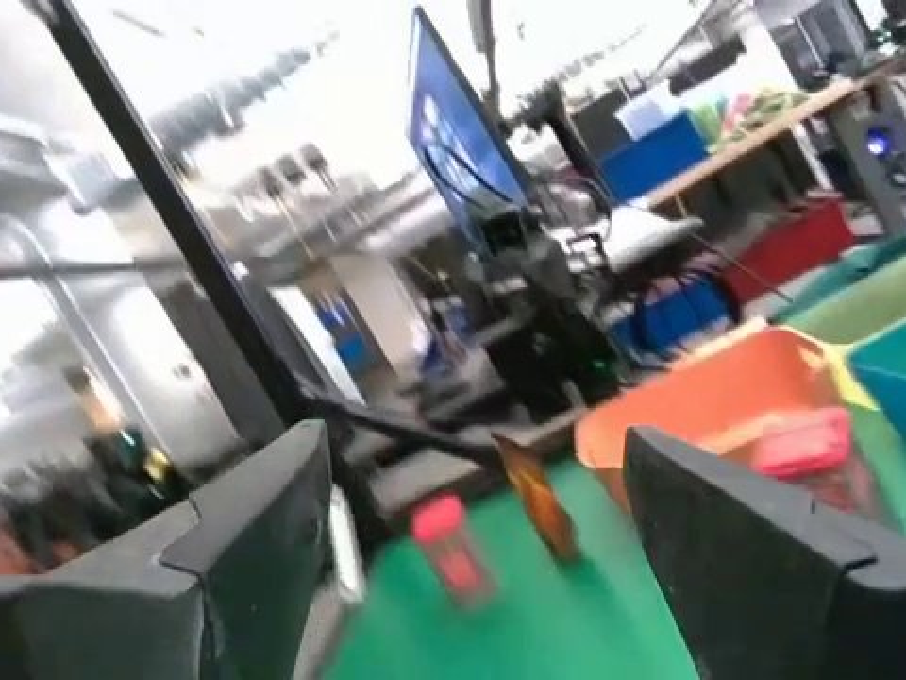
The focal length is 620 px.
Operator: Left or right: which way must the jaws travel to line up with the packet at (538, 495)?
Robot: right
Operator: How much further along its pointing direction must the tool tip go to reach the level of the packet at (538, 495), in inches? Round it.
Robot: 14
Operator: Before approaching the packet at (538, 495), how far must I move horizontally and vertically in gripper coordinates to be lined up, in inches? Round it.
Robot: 3 right, 10 down
